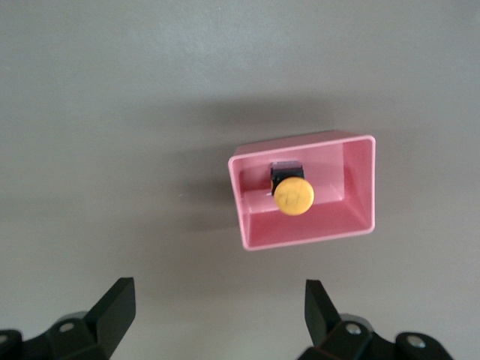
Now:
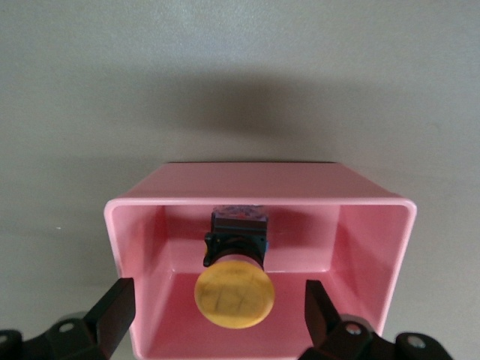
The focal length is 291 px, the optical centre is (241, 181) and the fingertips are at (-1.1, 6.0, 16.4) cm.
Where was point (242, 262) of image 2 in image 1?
[295, 178]
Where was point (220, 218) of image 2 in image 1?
[276, 168]
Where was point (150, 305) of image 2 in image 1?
[245, 224]
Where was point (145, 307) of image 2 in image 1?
[244, 222]
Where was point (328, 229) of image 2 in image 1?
[338, 171]
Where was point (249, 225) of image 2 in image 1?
[292, 169]
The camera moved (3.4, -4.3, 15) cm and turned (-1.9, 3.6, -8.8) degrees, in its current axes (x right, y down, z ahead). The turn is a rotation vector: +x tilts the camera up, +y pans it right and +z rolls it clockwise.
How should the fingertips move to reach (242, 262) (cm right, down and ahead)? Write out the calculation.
Match in image 1: (295, 178)
Lens distortion: small
With the camera's turn undone = (295, 178) rotated by (1.9, -3.6, 8.8) degrees = (277, 175)
Parallax in y = 175 - 262 = -87 px
Pixels from centre = 175 - 181 = -6 px
Depth = (focal length × move down - pixels from centre × move ahead) / parallax = (291 × (-4.3) - (-6) × 15) / (-87) = (-1251.3 - (-90)) / (-87) = -1161.3 / (-87) = 13.3 cm
Right of the camera = (x - centre x) × depth / focal length = (242 - 241) × 13.3 / 291 = 0.0 cm
Down from the camera = (y - centre y) × depth / focal length = (262 - 181) × 13.3 / 291 = 3.7 cm
From the fingertips = (right, down, depth) - fingertips = (0.0, 3.7, 13.3) - (-1.1, 6.0, 16.4) = (1.1, -2.3, -3.1) cm
Is that point where the fingertips would close? no
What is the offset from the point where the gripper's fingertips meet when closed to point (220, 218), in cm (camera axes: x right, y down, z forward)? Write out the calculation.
Match in image 1: (276, 168)
Lens distortion: small
With the camera's turn undone = (276, 168) rotated by (1.9, -3.6, 8.8) degrees = (260, 163)
Parallax in y = 163 - 218 = -55 px
Pixels from centre = 163 - 181 = -18 px
Depth = (focal length × move down - pixels from centre × move ahead) / parallax = (291 × (-4.3) - (-18) × 15) / (-55) = (-1251.3 - (-270)) / (-55) = -981.3 / (-55) = 17.8 cm
Right of the camera = (x - centre x) × depth / focal length = (220 - 241) × 17.8 / 291 = -1.3 cm
Down from the camera = (y - centre y) × depth / focal length = (218 - 181) × 17.8 / 291 = 2.3 cm
From the fingertips = (right, down, depth) - fingertips = (-1.3, 2.3, 17.8) - (-1.1, 6.0, 16.4) = (-0.2, -3.7, 1.4) cm
Is that point where the fingertips would close? no
